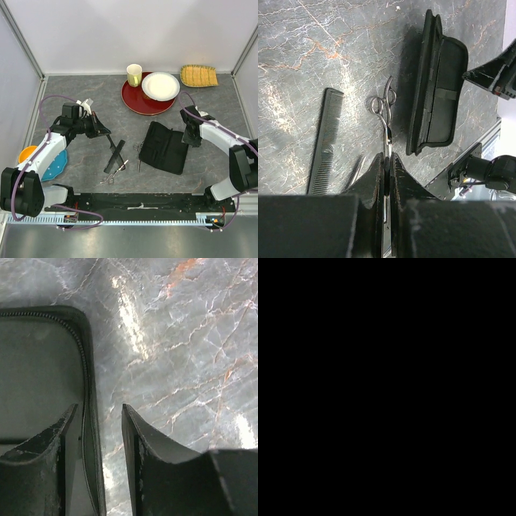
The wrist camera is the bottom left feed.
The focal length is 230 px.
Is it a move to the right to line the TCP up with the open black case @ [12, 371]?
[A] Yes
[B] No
[B]
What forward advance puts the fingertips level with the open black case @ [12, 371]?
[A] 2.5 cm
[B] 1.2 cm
[A]
